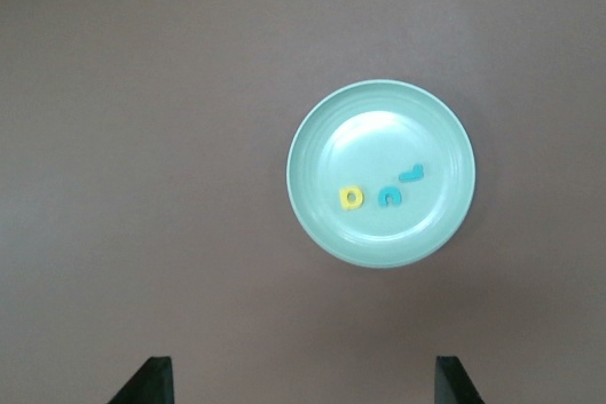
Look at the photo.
90 mm wide hole, the green plate pass or not
(yes/no) No.
Looking at this photo, what's the depth of the green plate? Roughly is fine. The green plate sits about 486 mm away.
